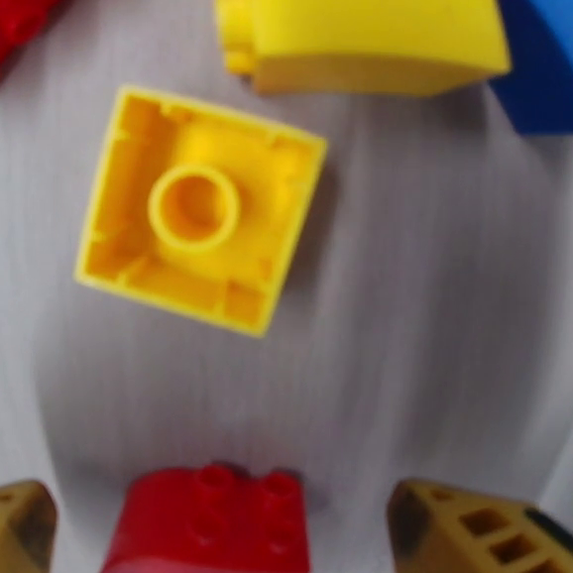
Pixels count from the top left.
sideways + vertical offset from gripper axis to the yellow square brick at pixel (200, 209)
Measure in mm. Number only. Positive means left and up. [7, 68]
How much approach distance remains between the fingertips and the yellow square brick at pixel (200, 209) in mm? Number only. 10
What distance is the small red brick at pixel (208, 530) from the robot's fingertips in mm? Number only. 11
